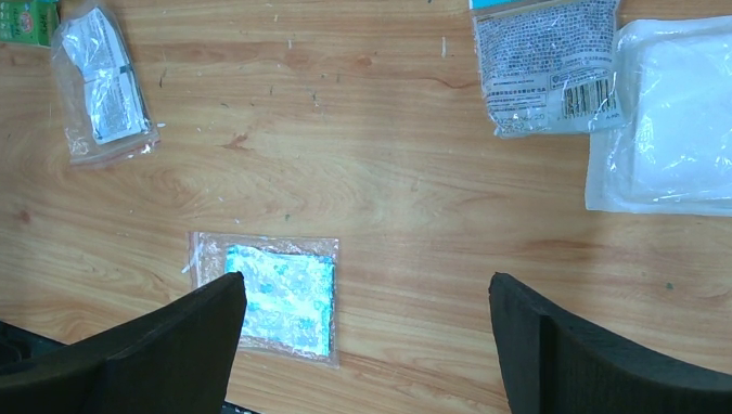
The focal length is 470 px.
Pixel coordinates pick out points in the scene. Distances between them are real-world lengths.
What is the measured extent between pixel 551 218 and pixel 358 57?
15.2cm

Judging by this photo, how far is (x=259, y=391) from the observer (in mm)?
352

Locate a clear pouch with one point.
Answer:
[720,115]

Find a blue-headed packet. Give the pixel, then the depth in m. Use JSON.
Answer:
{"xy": [550, 54], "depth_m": 0.234}

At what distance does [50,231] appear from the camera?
43.7 cm

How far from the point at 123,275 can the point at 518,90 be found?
349 millimetres

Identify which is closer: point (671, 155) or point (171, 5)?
point (671, 155)

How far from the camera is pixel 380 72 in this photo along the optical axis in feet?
0.95

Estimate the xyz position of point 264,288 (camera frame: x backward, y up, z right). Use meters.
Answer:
(-0.333, -0.058, -0.072)

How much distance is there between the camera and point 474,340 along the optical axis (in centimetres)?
27.9

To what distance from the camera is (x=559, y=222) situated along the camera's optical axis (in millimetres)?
253

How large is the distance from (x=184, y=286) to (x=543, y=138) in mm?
288

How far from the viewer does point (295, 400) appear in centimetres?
33.8

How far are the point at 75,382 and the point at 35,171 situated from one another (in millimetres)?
454

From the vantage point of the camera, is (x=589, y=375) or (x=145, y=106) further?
(x=145, y=106)

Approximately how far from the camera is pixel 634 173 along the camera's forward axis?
0.22 metres

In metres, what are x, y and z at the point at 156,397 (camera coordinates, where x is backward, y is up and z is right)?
(-0.092, -0.038, -0.041)

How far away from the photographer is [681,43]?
21.1cm

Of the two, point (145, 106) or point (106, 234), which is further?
point (106, 234)

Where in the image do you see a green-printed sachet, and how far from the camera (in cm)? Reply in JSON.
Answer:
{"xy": [26, 23], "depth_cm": 39.3}
